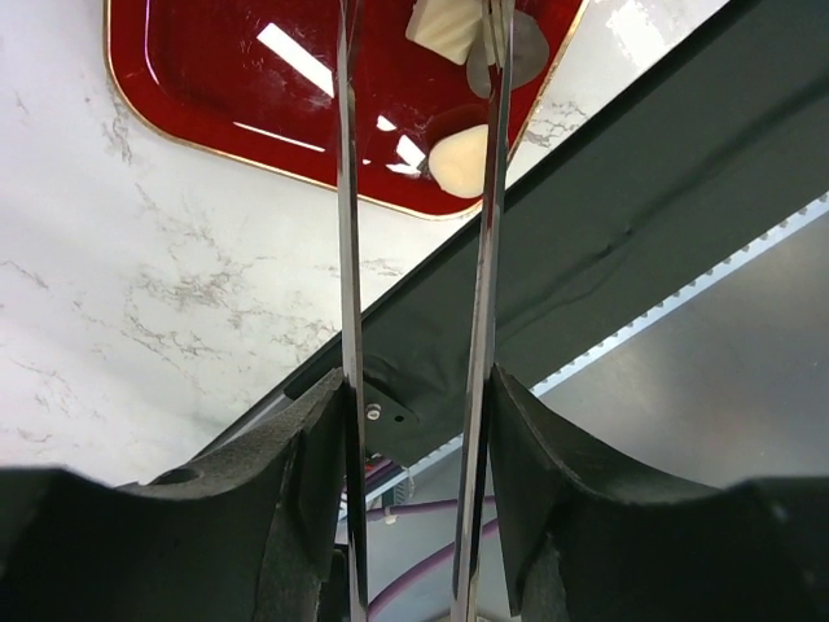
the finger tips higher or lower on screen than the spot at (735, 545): Higher.
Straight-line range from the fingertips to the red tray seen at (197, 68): 16.6 centimetres.
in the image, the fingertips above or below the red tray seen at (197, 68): Below.
